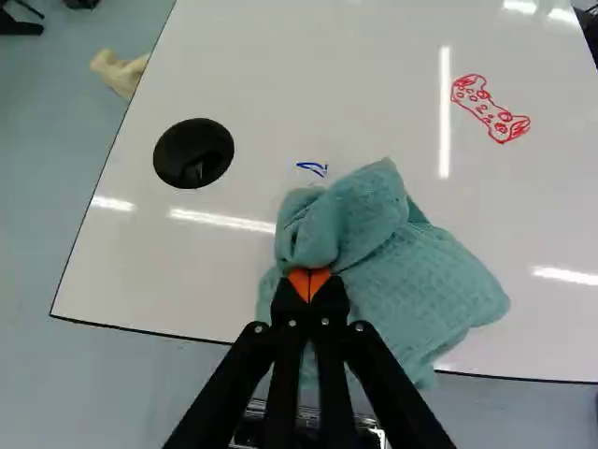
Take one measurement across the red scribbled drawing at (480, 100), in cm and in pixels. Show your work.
Physical size ≈ 10.1 cm
Endpoints: (457, 78), (519, 136)
Size in pixels = sqrt((519 - 457)^2 + (136 - 78)^2) = 85 px
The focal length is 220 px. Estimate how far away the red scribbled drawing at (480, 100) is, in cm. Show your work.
Distance from the camera = focal length * physical size / size in pixels = 220 * 10.1 / 85 = 26.1 cm
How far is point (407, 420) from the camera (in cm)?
8.2
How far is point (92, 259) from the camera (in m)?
0.216
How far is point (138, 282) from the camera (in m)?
0.210
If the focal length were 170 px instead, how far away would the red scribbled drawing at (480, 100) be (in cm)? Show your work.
Distance from the camera = focal length * physical size / size in pixels = 170 * 10.1 / 85 = 20.2 cm
